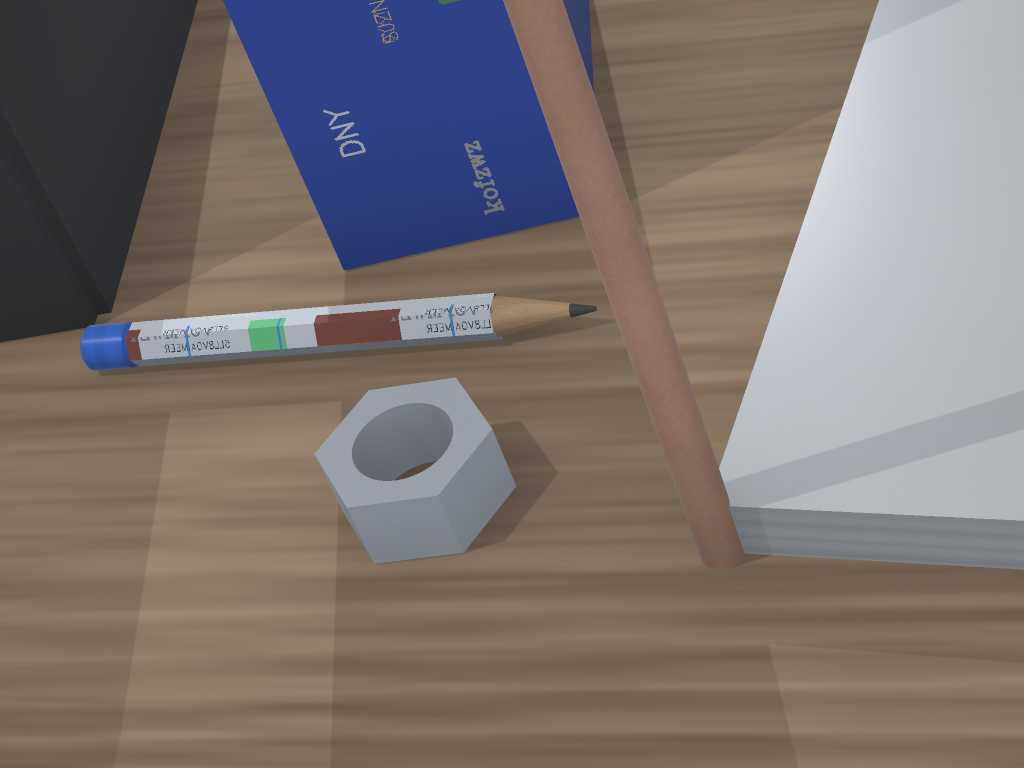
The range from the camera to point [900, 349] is 46.4 centimeters.
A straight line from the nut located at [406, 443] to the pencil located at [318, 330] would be 4.4 centimeters long.
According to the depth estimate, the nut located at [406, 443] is 49.5 centimeters from the camera.
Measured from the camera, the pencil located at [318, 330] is 52.6 centimeters away.
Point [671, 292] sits 51.4 centimeters from the camera.
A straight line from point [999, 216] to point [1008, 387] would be 4.8 centimeters long.
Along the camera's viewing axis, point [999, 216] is 48.2 centimeters out.
